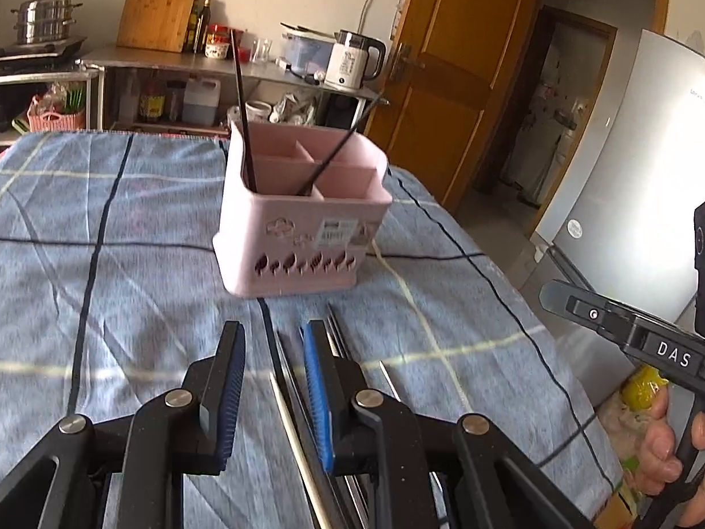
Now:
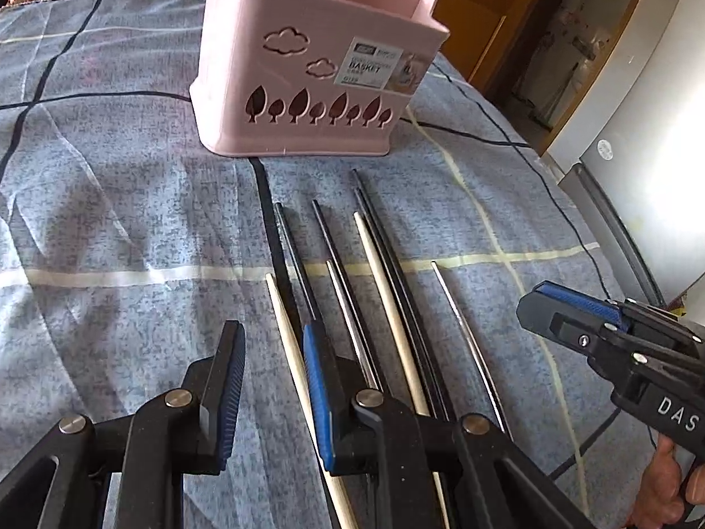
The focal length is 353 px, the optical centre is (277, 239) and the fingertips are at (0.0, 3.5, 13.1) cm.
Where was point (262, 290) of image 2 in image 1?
[268, 384]
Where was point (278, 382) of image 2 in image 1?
[278, 433]
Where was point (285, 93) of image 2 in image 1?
[280, 256]
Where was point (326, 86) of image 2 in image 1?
[307, 250]
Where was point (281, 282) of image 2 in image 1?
[279, 379]
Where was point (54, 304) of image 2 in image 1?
[142, 390]
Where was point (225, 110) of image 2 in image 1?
[241, 268]
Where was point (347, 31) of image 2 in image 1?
[318, 216]
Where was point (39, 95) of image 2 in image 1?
[101, 237]
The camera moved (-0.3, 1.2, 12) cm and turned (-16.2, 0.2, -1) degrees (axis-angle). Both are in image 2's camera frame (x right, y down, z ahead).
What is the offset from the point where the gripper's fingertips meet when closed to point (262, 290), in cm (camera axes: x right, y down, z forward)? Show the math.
In image 1: (268, 384)
Lens distortion: too large to triangulate
Depth: about 16.4 cm
Right of the camera = (x - centre x) * depth / focal length = (262 - 277) * 16.4 / 353 = -0.7 cm
Down from the camera = (y - centre y) * depth / focal length = (290 - 239) * 16.4 / 353 = 2.4 cm
Offset = (right, down, depth) - fingertips = (-0.7, 2.4, 16.4) - (0.0, 3.5, 13.1) = (-0.7, -1.1, 3.3) cm
Is that point where the fingertips would close? no
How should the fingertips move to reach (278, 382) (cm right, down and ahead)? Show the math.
In image 1: (278, 433)
Lens distortion: too large to triangulate
Depth: about 13.9 cm
Right of the camera: about 0.1 cm
Down from the camera: about 6.0 cm
Offset = (right, down, depth) - fingertips = (0.1, 6.0, 13.9) - (0.0, 3.5, 13.1) = (0.1, 2.5, 0.8) cm
Is that point where the fingertips would close? no
